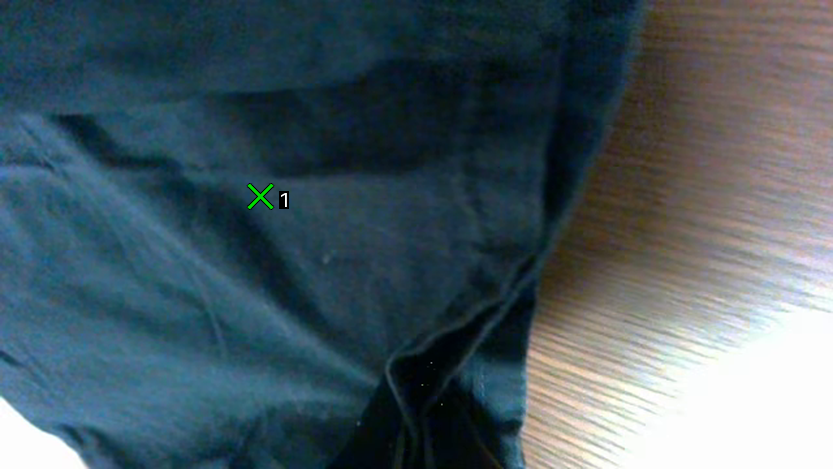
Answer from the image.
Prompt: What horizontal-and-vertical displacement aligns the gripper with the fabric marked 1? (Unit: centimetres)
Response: 4.0cm to the left; 3.3cm up

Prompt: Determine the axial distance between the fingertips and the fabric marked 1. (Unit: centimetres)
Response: 3.4cm

